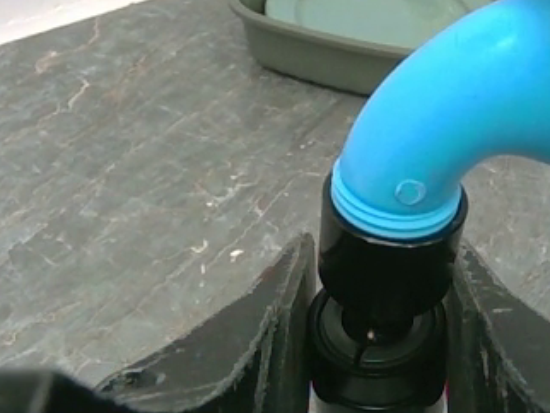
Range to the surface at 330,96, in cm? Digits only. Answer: 56.7
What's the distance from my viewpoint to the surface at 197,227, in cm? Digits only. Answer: 46.1
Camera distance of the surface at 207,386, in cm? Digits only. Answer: 7.1
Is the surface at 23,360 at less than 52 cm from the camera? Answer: yes
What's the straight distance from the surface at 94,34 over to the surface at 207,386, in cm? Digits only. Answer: 63.2
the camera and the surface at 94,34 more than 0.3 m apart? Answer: yes
